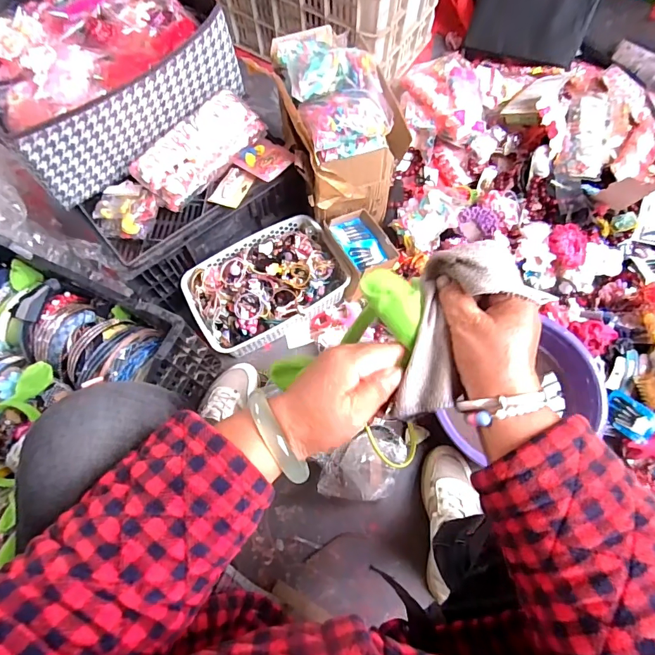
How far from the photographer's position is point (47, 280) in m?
0.687

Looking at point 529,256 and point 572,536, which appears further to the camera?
point 529,256

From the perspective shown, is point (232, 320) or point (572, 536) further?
point (232, 320)

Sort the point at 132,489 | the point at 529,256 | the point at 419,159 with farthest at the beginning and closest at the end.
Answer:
the point at 419,159 > the point at 529,256 > the point at 132,489

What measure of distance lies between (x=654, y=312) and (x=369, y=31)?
82.1 cm

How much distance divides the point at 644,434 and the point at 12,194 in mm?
1225

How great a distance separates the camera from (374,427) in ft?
2.334

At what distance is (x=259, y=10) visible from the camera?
1023mm

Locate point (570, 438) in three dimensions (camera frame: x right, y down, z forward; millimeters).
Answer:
(152, 70, 258)

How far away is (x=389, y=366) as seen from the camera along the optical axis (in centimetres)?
30.7

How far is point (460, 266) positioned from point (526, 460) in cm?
14.0

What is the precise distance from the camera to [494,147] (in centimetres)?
98.6

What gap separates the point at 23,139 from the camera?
1.908 feet

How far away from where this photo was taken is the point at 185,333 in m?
0.647

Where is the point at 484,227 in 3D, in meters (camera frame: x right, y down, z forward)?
(0.342, -0.218, 0.893)

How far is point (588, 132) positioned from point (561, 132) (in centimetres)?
5.3

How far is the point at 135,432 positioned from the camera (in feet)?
1.097

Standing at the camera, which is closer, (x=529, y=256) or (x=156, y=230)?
(x=156, y=230)

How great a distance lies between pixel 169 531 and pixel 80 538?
0.169 ft

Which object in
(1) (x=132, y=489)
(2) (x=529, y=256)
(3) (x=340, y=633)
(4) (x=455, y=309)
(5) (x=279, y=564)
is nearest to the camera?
(3) (x=340, y=633)

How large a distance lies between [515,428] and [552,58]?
1187 millimetres

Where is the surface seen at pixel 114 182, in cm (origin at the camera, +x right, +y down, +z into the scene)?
(-38.3, -26.0, 74.0)

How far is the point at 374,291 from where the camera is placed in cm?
31.2
